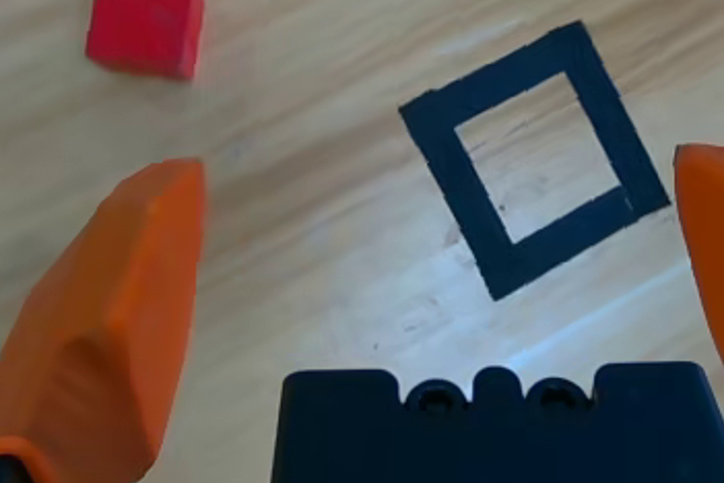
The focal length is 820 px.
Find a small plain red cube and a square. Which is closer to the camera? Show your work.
Small plain red cube: at (143, 31), depth ≈ 33.9 cm
Square: at (510, 265), depth ≈ 39.0 cm
Comparison: 33.9 < 39.0
Answer: small plain red cube
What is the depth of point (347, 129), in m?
0.386
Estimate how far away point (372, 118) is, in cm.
38.8
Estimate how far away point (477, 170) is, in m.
0.392
